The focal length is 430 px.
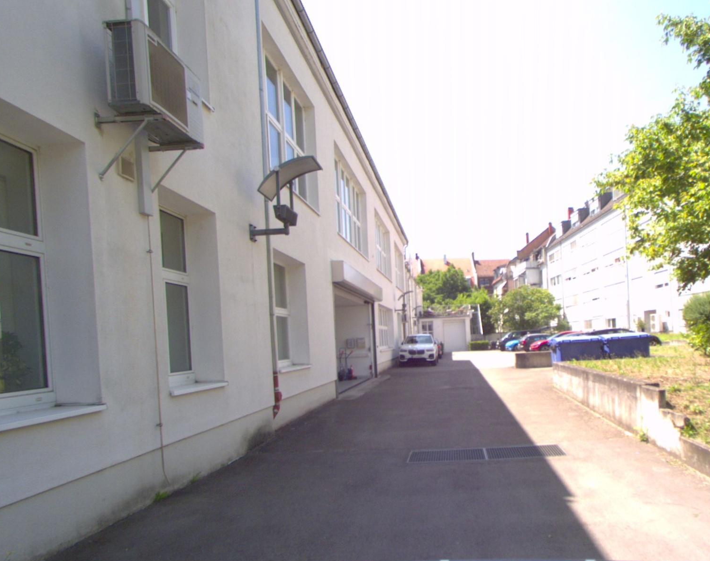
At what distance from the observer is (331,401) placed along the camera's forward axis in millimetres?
11335

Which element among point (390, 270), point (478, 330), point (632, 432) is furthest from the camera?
point (478, 330)

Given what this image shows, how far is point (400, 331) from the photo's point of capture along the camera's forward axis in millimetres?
27151

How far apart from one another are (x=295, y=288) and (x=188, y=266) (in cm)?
393

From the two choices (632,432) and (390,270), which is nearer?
(632,432)

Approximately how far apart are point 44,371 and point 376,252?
17403 mm

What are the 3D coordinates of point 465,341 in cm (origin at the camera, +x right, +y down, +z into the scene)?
(1243, 666, 4626)

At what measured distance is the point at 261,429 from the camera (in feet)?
23.2

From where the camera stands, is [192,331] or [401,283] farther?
[401,283]

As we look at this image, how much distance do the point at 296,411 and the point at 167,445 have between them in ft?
14.1

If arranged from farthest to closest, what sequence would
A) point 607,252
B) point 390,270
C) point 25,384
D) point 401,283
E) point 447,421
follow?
1. point 607,252
2. point 401,283
3. point 390,270
4. point 447,421
5. point 25,384

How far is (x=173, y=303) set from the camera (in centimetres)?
636

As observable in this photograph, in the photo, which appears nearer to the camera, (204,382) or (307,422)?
(204,382)

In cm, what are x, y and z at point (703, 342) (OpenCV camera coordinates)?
(659, 109, 694)

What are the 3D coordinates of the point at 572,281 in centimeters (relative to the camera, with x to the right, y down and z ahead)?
(2540, -13, 4665)

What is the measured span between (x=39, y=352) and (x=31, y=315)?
0.32 m

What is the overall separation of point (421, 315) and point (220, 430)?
42244 millimetres

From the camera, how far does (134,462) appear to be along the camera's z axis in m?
4.48

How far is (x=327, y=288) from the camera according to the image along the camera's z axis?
11811 mm

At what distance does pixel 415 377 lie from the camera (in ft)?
57.1

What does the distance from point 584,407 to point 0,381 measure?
8.25m

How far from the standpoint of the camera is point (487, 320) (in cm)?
5535

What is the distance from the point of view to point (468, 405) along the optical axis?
9.44m
